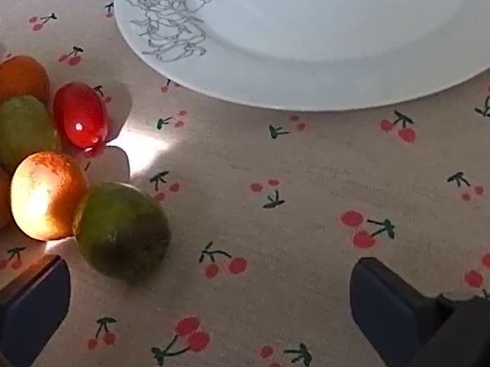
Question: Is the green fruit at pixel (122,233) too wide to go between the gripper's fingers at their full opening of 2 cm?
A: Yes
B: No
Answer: A

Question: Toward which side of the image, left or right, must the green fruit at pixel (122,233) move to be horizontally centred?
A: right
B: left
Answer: A

